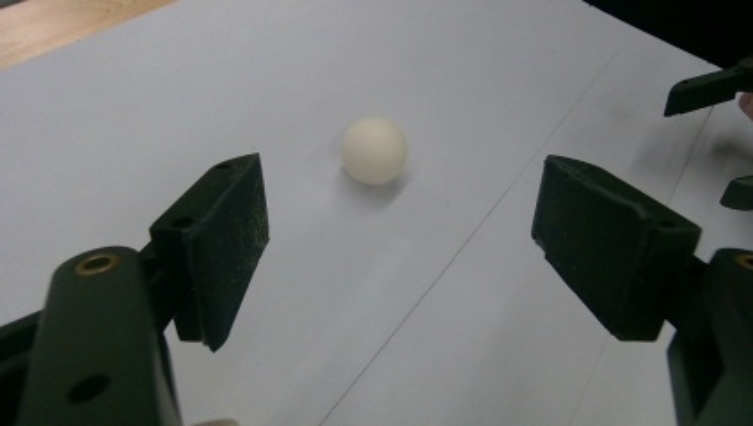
- the ball at (373, 151) width across: 3.9 centimeters
- estimated depth of the ball at (373, 151): 21.6 centimeters
